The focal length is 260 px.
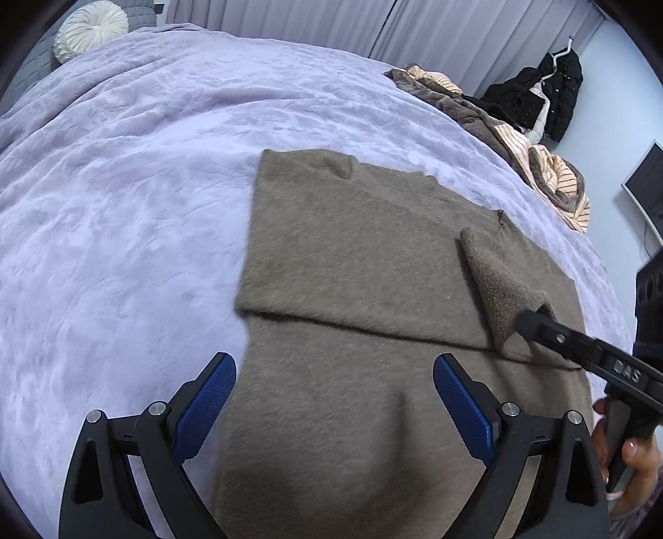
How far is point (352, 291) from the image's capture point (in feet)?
0.547

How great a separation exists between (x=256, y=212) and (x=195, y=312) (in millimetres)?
88

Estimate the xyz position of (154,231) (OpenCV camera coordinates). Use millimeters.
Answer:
(-134, -38, 155)

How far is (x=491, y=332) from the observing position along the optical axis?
18.1 cm

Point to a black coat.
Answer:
[550, 92]

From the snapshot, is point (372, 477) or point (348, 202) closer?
point (372, 477)

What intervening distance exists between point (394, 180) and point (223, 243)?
19.0 cm

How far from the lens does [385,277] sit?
0.598 ft

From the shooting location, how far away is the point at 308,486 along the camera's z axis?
0.096m

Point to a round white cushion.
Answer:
(89, 29)

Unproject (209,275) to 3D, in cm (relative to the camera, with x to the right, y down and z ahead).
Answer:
(-8.1, -0.5, 15.3)

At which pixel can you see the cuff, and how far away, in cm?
(497, 285), 18.1 cm

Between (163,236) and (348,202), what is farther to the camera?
(348,202)

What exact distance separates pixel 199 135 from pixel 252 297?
222 millimetres

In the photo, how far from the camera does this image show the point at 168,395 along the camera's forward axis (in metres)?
0.106

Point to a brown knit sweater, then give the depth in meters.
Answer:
(365, 265), 0.182 meters

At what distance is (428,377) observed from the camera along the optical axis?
0.147 meters

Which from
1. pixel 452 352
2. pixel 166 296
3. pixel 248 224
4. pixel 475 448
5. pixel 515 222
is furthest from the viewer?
pixel 515 222

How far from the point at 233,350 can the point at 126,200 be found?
16.9 cm

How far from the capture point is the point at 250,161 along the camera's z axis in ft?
0.706

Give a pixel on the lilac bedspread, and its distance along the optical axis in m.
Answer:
(124, 199), 0.160 m

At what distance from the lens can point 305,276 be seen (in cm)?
16.3
